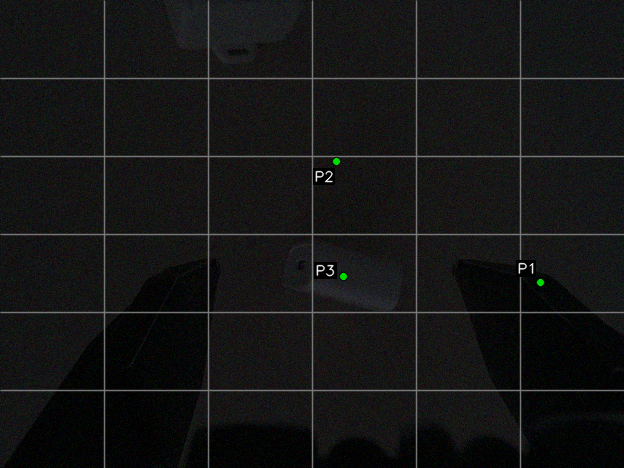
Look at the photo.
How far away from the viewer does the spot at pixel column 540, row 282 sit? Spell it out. seventy-three millimetres
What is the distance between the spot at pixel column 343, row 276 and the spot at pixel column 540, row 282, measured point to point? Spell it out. one hundred fourteen millimetres
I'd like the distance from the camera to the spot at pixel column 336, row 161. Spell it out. two hundred thirty millimetres
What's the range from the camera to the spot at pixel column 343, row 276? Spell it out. one hundred eighty-three millimetres
